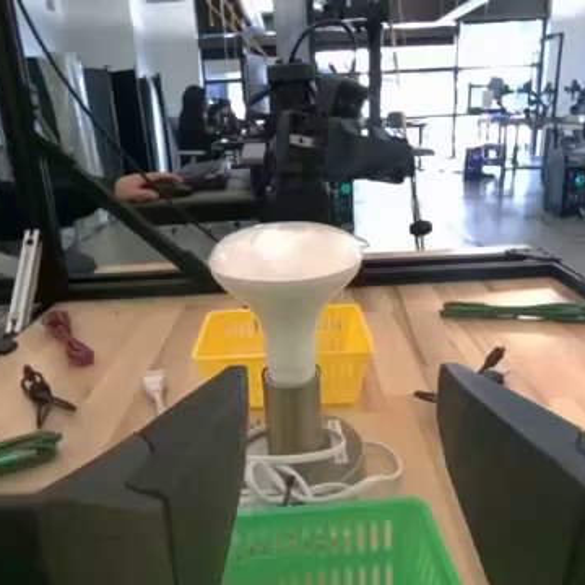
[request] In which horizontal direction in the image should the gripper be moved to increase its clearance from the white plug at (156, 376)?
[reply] right
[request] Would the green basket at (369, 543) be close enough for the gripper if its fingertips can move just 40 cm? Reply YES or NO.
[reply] YES
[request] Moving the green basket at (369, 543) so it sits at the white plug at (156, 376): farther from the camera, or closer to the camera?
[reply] farther
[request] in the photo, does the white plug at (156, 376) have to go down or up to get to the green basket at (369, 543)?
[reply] down
